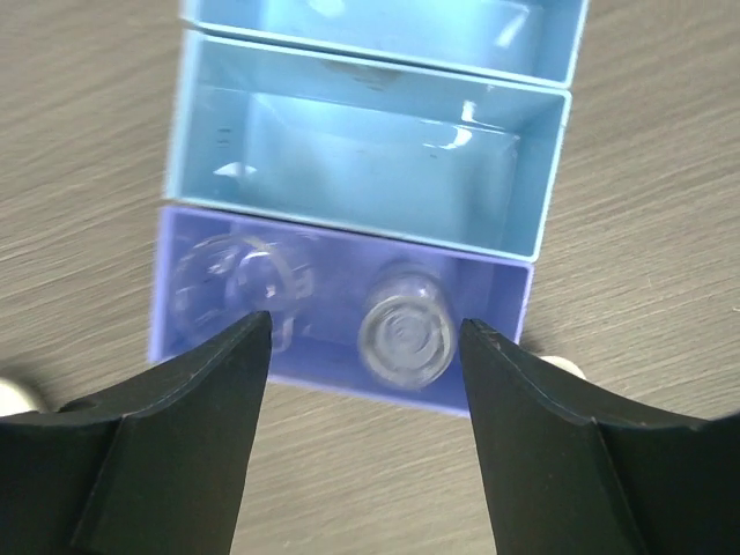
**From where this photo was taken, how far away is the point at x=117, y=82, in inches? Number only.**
11

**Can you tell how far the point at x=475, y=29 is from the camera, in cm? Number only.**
26

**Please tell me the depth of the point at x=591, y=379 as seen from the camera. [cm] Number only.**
27

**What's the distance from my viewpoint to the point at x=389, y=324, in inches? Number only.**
7

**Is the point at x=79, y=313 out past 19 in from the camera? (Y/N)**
N

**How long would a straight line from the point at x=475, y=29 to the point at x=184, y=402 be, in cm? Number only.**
26

